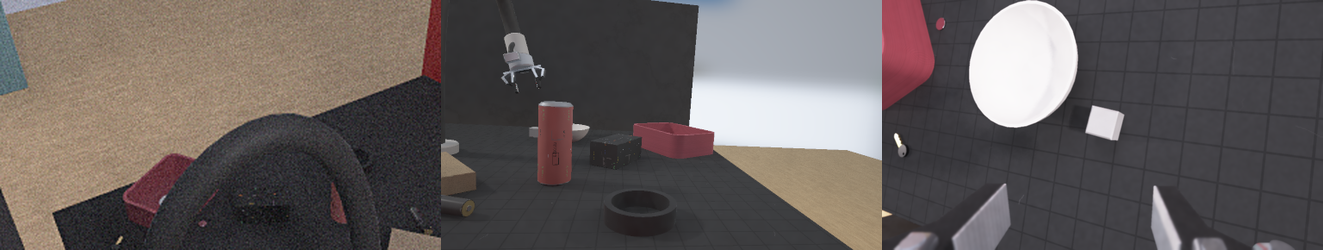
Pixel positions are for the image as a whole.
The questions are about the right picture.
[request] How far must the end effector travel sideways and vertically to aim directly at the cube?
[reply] Right: 0.3 inches, up: 0.3 inches.
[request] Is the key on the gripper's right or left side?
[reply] Left.
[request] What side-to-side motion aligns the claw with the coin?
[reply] Left: 9.3 inches.
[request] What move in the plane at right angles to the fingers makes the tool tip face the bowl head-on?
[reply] Left: 3.6 inches, up: 2.5 inches.
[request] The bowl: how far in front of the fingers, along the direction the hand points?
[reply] 7.4 inches.
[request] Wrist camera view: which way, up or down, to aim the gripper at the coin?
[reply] Up.
